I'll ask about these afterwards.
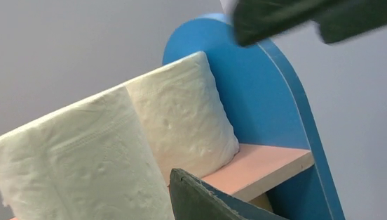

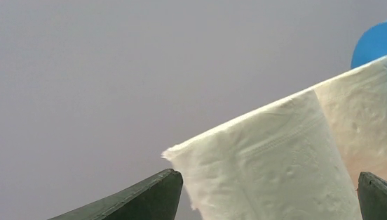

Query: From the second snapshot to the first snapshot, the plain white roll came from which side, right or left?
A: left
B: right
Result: B
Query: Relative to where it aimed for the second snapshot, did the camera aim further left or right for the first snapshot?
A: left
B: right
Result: B
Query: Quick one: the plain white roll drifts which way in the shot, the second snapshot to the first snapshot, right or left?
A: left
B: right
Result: A
